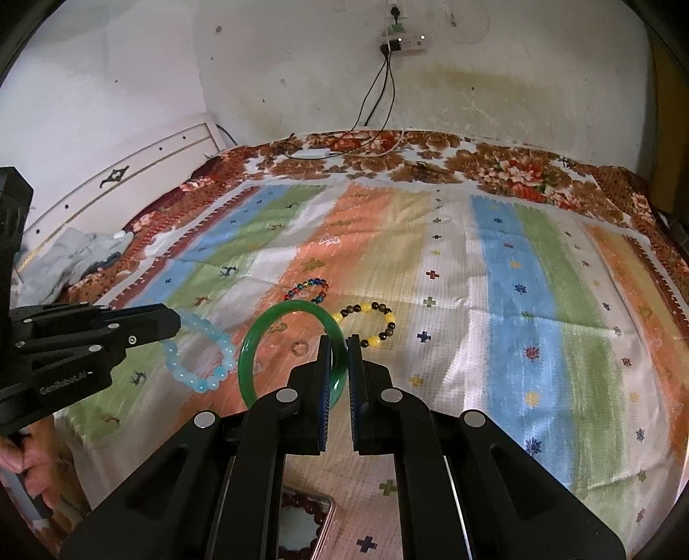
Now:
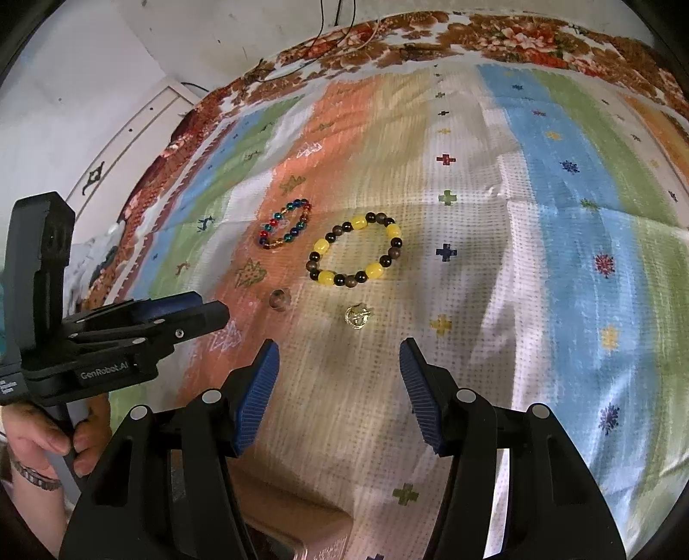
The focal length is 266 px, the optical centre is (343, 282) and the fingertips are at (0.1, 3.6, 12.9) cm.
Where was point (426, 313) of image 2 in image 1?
[407, 373]
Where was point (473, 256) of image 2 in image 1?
[441, 341]
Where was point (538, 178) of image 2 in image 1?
[494, 295]
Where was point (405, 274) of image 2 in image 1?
[395, 347]
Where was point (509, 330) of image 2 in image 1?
[460, 386]
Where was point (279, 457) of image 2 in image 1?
[288, 459]
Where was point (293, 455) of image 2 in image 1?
[301, 458]
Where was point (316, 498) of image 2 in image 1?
[315, 491]
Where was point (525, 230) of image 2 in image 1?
[478, 329]
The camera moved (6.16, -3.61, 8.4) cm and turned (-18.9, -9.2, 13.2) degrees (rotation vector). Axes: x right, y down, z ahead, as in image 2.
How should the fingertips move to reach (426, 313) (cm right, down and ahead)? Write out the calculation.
Match in image 1: (407, 373)
Lens distortion: too large to triangulate
Depth by eye ~ 17.8 cm
Right of the camera ~ 5.8 cm
Down from the camera ~ 2.2 cm
From the fingertips = (right, down, depth) - fingertips = (5.8, 2.2, 17.8) - (0.1, 3.6, 12.9) = (5.7, -1.4, 4.9) cm
Would closing now pinch that exact spot? no
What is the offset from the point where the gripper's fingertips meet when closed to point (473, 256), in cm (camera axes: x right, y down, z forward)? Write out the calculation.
Match in image 1: (441, 341)
Lens distortion: too large to triangulate
Depth by eye ~ 18.1 cm
Right of the camera ~ 9.7 cm
Down from the camera ~ -1.9 cm
From the fingertips = (right, down, depth) - fingertips = (9.7, -1.9, 18.1) - (0.1, 3.6, 12.9) = (9.6, -5.5, 5.2) cm
Would closing now pinch that exact spot? no
